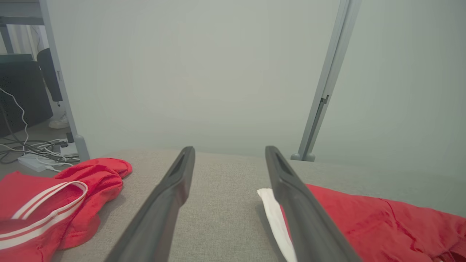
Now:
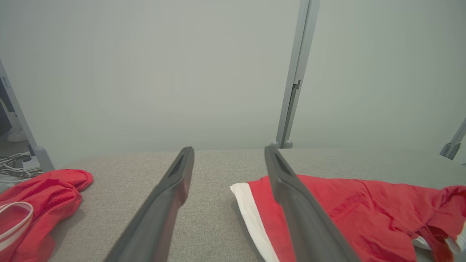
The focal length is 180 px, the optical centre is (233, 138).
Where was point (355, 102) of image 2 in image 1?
[385, 121]
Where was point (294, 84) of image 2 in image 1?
[322, 98]
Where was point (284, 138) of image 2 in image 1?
[307, 151]
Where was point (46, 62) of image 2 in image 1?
[96, 61]
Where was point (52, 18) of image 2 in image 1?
[107, 23]
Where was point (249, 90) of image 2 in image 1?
[276, 100]
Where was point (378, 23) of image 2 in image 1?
[415, 44]
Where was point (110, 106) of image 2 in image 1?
[147, 105]
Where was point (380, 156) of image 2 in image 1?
[408, 179]
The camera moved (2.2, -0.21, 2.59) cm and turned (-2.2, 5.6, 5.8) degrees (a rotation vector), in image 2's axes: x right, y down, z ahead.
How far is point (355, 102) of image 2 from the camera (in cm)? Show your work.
In image 1: (385, 121)
Lens distortion: small
Without the rotation = (385, 121) rotated by (2.2, -5.6, -5.8) degrees = (355, 102)
Shift in x = 355 - 355 = 0 px, too small to triangulate
Depth ≈ 76.5 cm
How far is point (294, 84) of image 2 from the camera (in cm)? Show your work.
In image 1: (322, 98)
Lens distortion: small
Without the rotation = (322, 98) rotated by (2.2, -5.6, -5.8) degrees = (297, 85)
Shift in x = 297 - 294 = 3 px, too small to triangulate
Depth ≈ 70.6 cm
